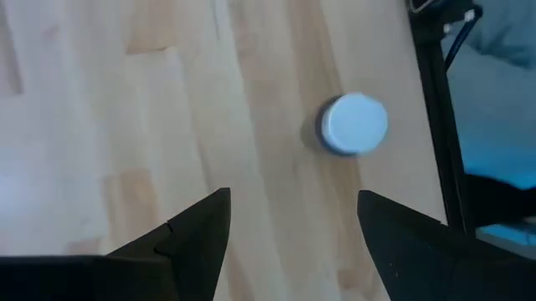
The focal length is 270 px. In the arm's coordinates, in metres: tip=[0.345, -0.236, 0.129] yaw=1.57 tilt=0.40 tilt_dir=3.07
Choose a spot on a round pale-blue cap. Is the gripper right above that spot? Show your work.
Round pale-blue cap: at (353, 124)
Going straight down, the gripper lands at: (279, 184)
Gap right in the picture ≈ 0.028 m
Gap up in the picture ≈ 0.033 m
Picture right, in the arm's axes = (cos(yaw), sin(yaw)) = (cos(1.57), sin(1.57)) = (0.001, 1.000)
Picture up, in the arm's axes = (-sin(yaw), cos(yaw)) = (-1.000, 0.001)
Move = gap right × picture right + gap up × picture up = 0.028 × (0.001, 1.000) + 0.033 × (-1.000, 0.001) = (-0.033, 0.028) m
Target = tip + move = (0.345, -0.236) + (-0.033, 0.028) = (0.312, -0.208) m
Distance to move = √((-0.033)² + 0.028²) = 0.043 m
Lined up (within 0.02 m)? 0.043 ≥ 0.02, so no
